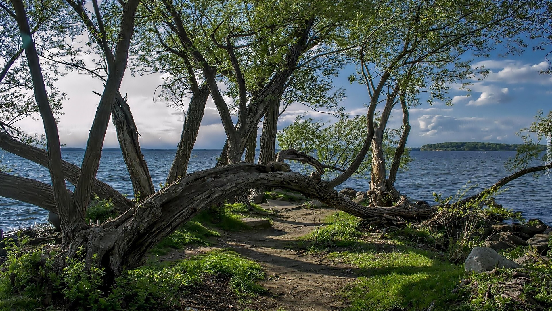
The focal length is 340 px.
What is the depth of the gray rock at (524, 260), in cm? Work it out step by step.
Opposite edges: (516, 262), (532, 257)
Actual span ~ 28.4 cm
Span in pixels = sqrt((532 - 516)**2 + (262 - 257)**2) = 17 px
Depth = focal length * actual span / span in pixels = 340 * 28.4 / 17 = 568.0 cm
